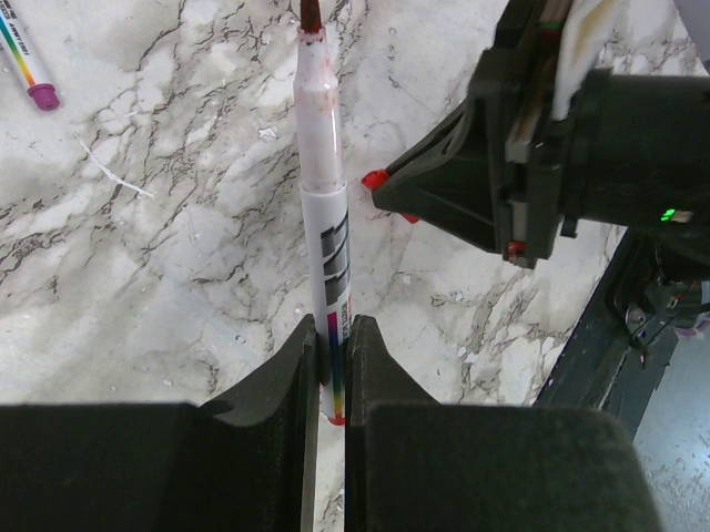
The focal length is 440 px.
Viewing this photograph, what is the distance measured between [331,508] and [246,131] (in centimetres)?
21.9

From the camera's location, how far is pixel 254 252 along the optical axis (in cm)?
23.7

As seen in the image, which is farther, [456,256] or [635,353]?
[635,353]

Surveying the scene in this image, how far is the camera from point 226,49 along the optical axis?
0.775 ft

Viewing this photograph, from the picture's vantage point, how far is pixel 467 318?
30.7cm

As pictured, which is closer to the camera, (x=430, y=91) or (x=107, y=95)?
(x=107, y=95)

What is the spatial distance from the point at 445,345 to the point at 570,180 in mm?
161

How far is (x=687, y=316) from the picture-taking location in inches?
17.60

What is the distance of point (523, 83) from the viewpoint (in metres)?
0.142

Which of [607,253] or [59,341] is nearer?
[59,341]

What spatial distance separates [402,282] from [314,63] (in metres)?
0.217

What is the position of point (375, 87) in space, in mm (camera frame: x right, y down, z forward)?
(11, -120, 282)

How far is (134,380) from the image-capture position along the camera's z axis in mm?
205

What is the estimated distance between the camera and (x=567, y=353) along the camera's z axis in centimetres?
35.8

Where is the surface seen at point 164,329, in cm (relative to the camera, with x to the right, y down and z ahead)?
(-9.6, 2.8, 21.3)

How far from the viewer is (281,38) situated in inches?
9.92

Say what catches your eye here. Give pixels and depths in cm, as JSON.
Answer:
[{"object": "silver-white pen", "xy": [322, 200], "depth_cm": 9.0}, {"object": "red cap", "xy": [375, 177], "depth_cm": 25.2}]
